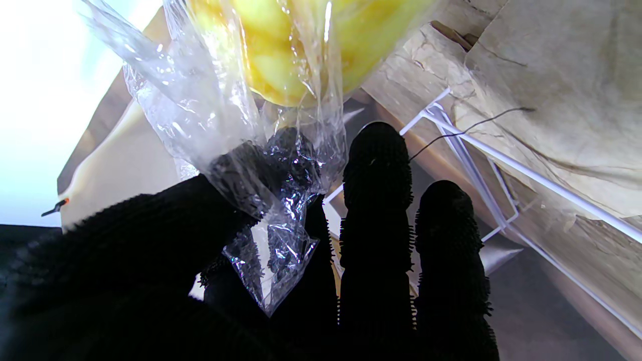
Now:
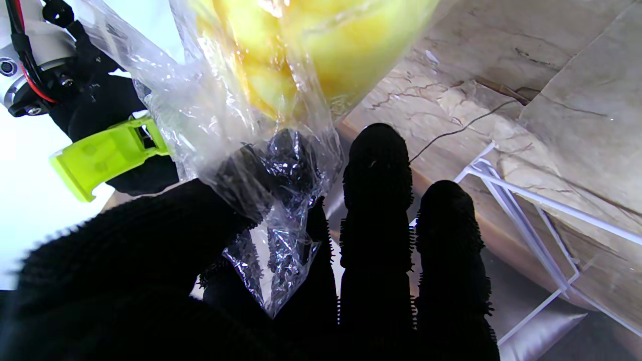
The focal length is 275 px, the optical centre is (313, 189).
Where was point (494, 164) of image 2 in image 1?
[448, 109]
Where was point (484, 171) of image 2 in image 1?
[437, 115]
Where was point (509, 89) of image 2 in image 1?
[458, 35]
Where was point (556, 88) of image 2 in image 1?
[490, 37]
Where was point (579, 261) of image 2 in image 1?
[519, 203]
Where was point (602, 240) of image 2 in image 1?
[523, 180]
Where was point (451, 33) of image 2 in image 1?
out of view
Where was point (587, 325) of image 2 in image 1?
[521, 258]
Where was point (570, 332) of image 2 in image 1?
[505, 263]
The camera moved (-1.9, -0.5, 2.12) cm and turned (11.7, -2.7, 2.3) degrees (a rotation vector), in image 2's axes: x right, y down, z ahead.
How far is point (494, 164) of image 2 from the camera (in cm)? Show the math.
Same point in image 1: (448, 109)
Lens distortion: small
Corrected for the turn = (448, 109) rotated by (-11.7, 2.7, -2.3) degrees = (457, 161)
Disparity in x = 457 - 494 = -37 px
Pixels from centre = 457 - 313 = 144 px
Depth = (focal length * move right - pixels from centre * move ahead) / disparity = (275 * (-1.9) - 144 * 2.12) / (-37) = (-522.5 - 305.28) / (-37) = -827.78 / (-37) = 22.4 cm
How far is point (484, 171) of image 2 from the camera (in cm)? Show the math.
Same point in image 1: (437, 115)
Lens distortion: small
Corrected for the turn = (437, 115) rotated by (-11.7, 2.7, -2.3) degrees = (446, 167)
Disparity in x = 446 - 484 = -38 px
Pixels from centre = 446 - 313 = 133 px
Depth = (focal length * move right - pixels from centre * move ahead) / disparity = (275 * (-1.9) - 133 * 2.12) / (-38) = (-522.5 - 281.96) / (-38) = -804.46 / (-38) = 21.2 cm
